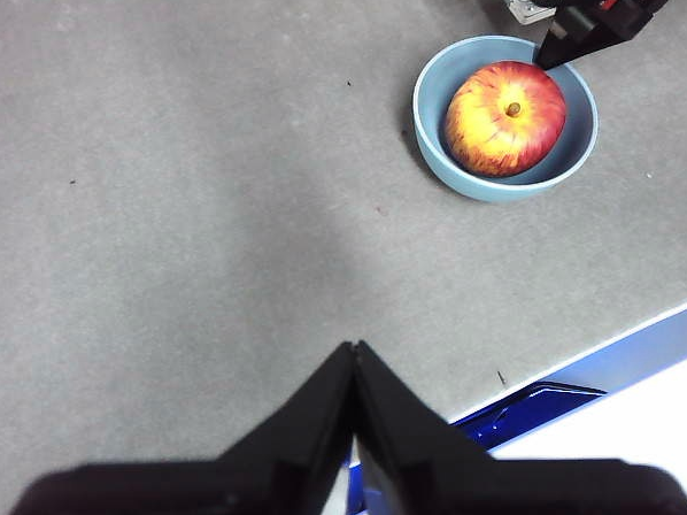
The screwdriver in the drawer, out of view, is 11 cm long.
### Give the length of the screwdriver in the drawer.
11 cm

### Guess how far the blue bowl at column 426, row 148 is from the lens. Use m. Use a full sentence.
The blue bowl at column 426, row 148 sits 0.339 m from the camera.

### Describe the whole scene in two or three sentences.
A red and yellow apple sits in a light blue bowl on a grey surface, with part of a dark mechanical object reaching in at the top right. Dark, blurry gripper parts show at the bottom edge. Beyond the edge of the surface at the lower right there is a blue strip and a bright white area.

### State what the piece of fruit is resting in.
The apple is in the blue bowl.

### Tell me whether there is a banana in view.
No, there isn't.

